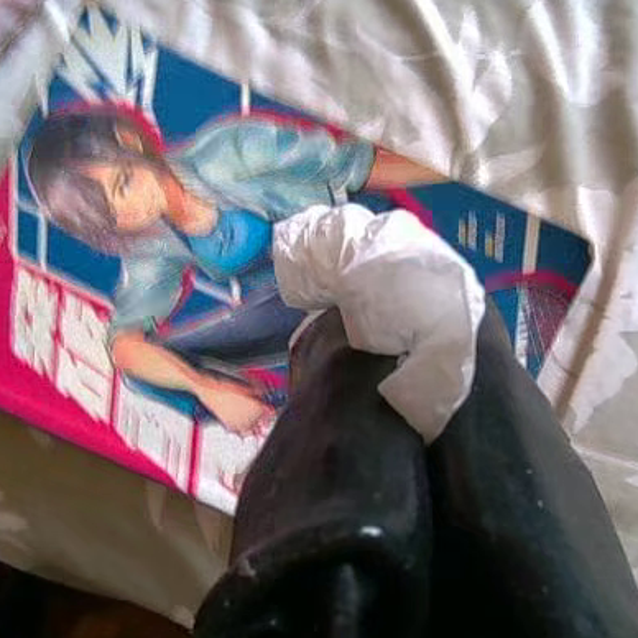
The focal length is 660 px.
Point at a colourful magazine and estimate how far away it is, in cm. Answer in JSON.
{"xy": [114, 313], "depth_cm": 23.3}
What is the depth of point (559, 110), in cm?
26.3
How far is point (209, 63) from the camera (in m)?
0.251
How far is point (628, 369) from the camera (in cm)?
25.5
